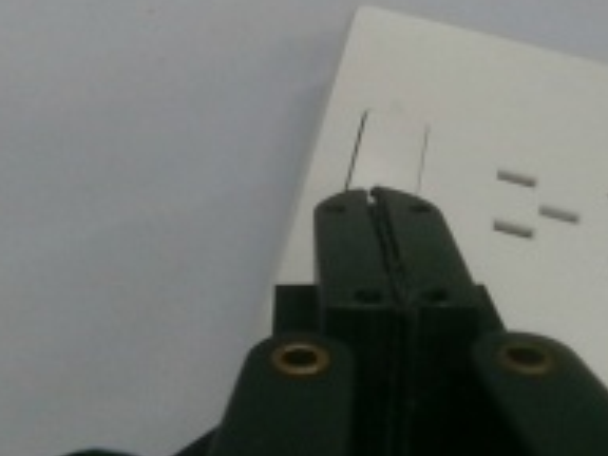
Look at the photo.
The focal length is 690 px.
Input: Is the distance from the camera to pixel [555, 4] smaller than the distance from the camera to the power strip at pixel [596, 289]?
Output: no
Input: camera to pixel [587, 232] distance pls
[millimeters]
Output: about 135 millimeters
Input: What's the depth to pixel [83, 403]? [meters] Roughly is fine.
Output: about 0.13 meters
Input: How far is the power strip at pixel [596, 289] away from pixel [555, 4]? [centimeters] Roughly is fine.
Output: about 12 centimeters
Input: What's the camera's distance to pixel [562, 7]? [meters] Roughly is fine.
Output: about 0.21 meters
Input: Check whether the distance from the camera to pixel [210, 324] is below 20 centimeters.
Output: yes
